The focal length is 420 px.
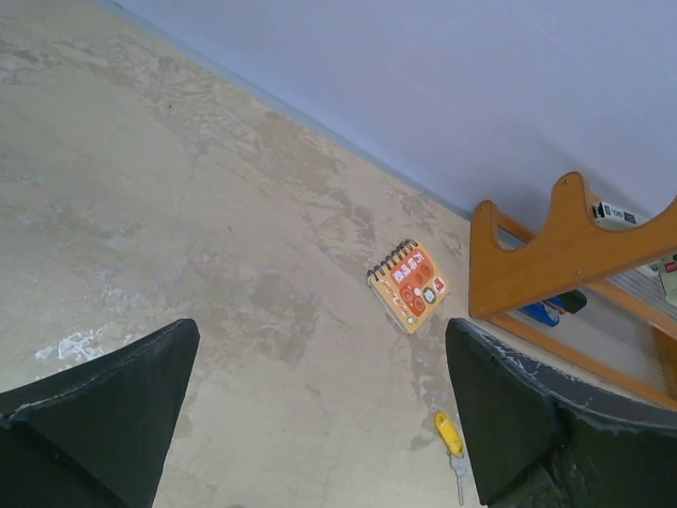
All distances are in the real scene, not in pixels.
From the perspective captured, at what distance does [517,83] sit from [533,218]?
0.792 ft

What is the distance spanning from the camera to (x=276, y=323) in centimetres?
40.4

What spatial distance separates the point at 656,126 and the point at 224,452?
0.58 meters

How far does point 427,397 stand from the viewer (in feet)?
1.51

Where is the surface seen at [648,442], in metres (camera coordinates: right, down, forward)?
(0.039, 0.023, 0.050)

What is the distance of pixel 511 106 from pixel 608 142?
0.442 ft

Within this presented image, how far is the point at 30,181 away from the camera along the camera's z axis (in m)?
0.34

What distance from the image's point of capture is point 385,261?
500mm

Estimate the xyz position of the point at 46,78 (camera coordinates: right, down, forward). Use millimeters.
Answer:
(-271, -163, 386)

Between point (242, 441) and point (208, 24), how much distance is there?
1.470ft

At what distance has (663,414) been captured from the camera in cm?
6.6

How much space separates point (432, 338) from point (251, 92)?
371 mm

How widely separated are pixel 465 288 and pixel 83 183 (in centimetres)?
45.6

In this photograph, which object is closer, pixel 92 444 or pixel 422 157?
pixel 92 444

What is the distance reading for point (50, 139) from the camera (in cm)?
36.6

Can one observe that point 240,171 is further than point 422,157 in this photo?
No

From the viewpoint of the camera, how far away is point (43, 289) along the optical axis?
1.045 feet

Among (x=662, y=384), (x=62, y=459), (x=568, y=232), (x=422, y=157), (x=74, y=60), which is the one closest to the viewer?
(x=62, y=459)

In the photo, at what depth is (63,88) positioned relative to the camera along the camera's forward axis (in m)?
0.39

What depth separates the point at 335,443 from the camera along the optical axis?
0.39m

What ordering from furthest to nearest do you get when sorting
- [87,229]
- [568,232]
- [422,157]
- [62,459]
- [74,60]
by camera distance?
[422,157] → [568,232] → [74,60] → [87,229] → [62,459]

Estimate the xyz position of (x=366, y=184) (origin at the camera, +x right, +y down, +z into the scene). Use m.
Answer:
(0.036, -0.091, 0.544)

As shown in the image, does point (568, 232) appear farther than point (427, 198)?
No
